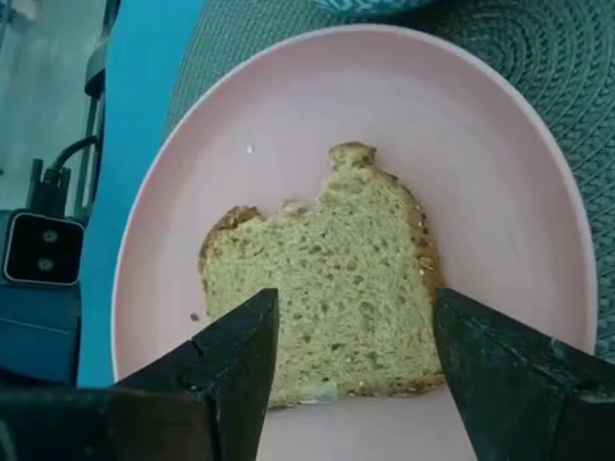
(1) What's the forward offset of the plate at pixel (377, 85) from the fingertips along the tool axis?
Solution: 7.1 centimeters
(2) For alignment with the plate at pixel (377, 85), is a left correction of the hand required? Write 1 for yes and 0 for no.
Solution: 0
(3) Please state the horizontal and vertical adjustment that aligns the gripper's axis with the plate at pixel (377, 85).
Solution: 1.3 centimeters to the right, then 5.3 centimeters up
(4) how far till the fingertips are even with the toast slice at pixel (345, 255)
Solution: 4.2 centimeters
